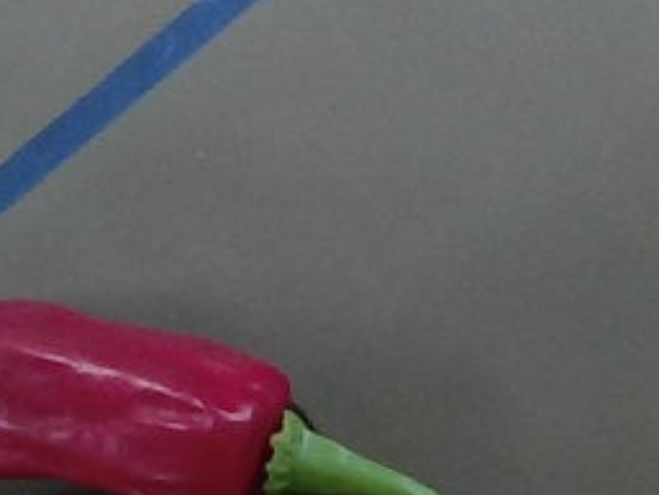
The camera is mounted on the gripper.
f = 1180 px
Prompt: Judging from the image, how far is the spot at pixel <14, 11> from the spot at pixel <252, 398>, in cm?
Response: 12.0

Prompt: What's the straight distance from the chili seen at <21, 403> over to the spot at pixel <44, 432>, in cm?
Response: 0.8

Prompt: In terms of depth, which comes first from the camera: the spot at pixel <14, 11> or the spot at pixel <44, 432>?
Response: spot at pixel <44, 432>

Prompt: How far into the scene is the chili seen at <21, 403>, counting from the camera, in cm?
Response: 23.9

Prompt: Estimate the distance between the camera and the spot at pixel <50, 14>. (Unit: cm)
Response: 28.5

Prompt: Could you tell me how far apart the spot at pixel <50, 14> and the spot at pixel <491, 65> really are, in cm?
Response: 10.7

